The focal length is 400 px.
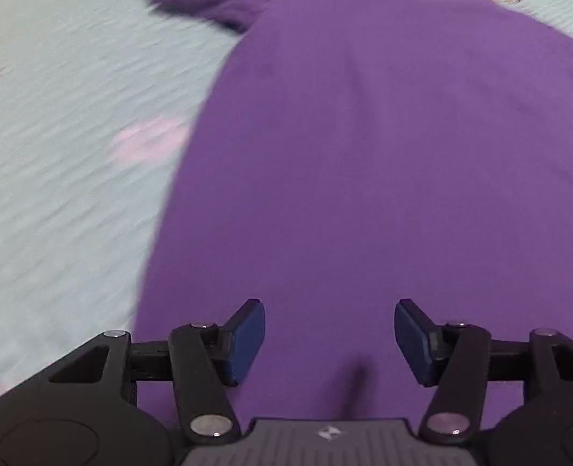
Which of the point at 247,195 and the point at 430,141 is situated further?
the point at 430,141

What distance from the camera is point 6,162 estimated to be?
0.734ft

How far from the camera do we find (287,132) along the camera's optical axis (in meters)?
0.26

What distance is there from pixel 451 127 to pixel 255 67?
16.1 centimetres

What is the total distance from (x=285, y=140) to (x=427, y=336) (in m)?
0.18

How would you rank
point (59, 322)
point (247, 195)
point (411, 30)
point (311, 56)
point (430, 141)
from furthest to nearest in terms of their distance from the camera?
point (411, 30) → point (311, 56) → point (430, 141) → point (247, 195) → point (59, 322)

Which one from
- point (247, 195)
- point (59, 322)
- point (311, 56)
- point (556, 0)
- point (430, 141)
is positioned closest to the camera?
point (59, 322)

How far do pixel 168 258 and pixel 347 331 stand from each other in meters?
0.09

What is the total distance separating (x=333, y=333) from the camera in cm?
17.9

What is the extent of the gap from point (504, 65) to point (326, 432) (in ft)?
1.42

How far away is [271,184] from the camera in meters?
0.23

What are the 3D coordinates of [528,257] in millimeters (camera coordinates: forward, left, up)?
(212, -146, -17)

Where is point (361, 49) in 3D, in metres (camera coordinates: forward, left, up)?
(0.335, -0.066, 0.168)

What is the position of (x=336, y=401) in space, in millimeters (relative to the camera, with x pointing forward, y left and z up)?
(160, -20, -72)

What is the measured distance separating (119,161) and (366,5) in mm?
334

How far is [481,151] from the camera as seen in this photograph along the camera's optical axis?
26.7 centimetres

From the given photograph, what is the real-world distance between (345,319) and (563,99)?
35.8cm

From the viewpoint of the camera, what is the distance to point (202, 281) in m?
0.19

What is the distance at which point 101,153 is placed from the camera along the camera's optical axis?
0.23 metres

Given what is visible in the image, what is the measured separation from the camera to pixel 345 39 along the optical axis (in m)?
0.34

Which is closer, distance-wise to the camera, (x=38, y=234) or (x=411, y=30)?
(x=38, y=234)

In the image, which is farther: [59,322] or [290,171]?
[290,171]

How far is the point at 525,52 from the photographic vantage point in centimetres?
39.5
